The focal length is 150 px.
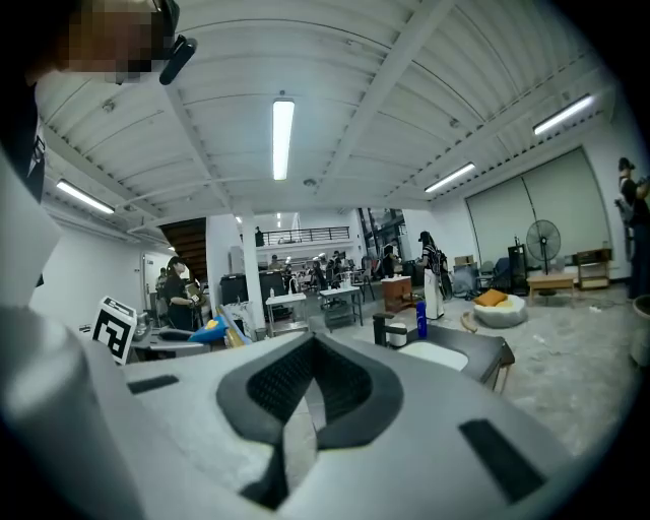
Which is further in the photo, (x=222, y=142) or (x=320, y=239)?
(x=320, y=239)

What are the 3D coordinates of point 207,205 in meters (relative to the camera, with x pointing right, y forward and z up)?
(-2.151, 2.547, 1.073)

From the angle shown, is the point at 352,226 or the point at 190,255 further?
the point at 352,226

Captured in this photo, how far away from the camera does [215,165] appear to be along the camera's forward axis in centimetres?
182.0

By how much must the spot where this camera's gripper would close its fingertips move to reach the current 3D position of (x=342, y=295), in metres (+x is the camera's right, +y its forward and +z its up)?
(0.490, 2.734, -0.610)

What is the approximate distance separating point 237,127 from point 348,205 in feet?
9.101

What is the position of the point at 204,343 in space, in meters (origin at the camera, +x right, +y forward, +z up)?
(-0.203, 0.219, -0.151)

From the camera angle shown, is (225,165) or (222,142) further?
(225,165)

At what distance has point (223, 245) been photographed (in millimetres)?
3531

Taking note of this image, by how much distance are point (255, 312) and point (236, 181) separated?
2.409m

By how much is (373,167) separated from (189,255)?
15.954 ft

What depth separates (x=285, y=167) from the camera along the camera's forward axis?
1.782 meters

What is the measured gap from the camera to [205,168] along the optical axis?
1.613 meters

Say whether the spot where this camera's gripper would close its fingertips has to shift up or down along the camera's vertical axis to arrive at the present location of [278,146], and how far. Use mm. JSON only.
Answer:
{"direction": "up", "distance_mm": 1289}

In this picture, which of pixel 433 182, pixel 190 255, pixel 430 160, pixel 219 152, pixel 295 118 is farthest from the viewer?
pixel 190 255

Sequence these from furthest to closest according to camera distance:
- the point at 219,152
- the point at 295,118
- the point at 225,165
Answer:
the point at 225,165
the point at 219,152
the point at 295,118

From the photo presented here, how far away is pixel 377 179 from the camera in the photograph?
2.712m

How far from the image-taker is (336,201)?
11.061ft

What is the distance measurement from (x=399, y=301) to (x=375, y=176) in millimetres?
2804

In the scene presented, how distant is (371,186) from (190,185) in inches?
136.05

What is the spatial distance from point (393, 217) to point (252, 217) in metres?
4.806

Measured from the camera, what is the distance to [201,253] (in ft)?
11.408

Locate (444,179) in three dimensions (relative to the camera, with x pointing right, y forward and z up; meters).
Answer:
(2.515, 2.311, 1.604)

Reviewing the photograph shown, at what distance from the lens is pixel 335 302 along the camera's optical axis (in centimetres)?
335.7

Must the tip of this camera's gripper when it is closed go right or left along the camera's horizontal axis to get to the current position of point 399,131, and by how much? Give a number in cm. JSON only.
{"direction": "right", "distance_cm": 116.4}

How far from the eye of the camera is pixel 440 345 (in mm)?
538

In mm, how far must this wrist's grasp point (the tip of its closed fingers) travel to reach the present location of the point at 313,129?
2236
